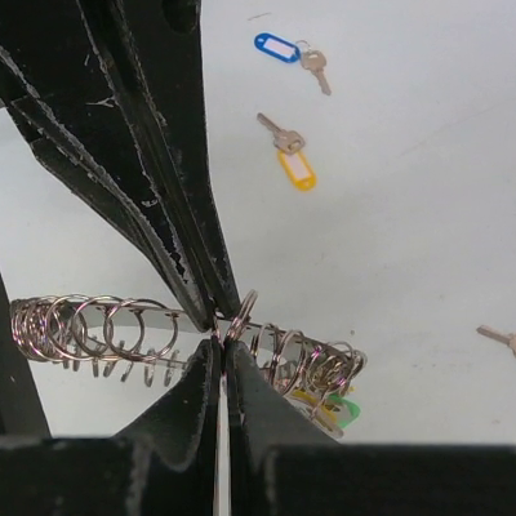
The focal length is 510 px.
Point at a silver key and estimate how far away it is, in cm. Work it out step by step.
Pixel: (290, 141)
Endpoints: (258, 121), (300, 148)
Apparent size = sqrt((300 - 258)**2 + (148 - 121)**2) = 50 px
Physical size ~ 4.7 cm
Distance from the camera = focal length * physical size / apparent size = 510 * 4.7 / 50 = 47.9 cm
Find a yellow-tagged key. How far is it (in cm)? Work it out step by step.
Pixel: (298, 172)
Endpoints: (289, 155), (309, 188)
Apparent size = sqrt((309 - 289)**2 + (188 - 155)**2) = 39 px
Physical size ~ 3.7 cm
Distance from the camera = focal length * physical size / apparent size = 510 * 3.7 / 39 = 48.4 cm
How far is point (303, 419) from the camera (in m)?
0.087
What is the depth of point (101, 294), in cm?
41.0
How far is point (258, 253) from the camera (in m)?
0.430
